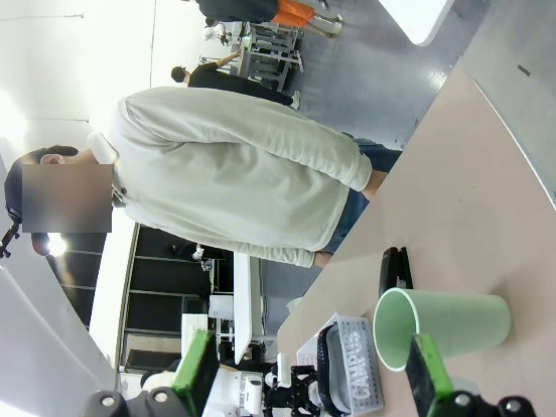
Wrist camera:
Q1. Is it the case that pixel <45, 345> is closer to the camera than pixel <396, 49>? Return JSON.
A1. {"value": false}

Q2. Is it the case that pixel <19, 354> is closer to the camera than pixel <439, 251>? Return JSON.
A2. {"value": false}

Q3. Is it the case that pixel <286, 18> is closer to the camera than pixel <377, 195>? Return JSON.
A3. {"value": false}

Q4. Let me know the depth of pixel <390, 53>. In m, please. Return JSON.
A4. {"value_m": 2.37}

Q5. Quick check: how far is pixel <377, 195> from pixel <439, 251>, in m? Return JSON.
A5. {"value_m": 0.24}

Q6. how far apart pixel <286, 18> and pixel <396, 49>
In m, please. Return JSON.
A6. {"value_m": 1.61}

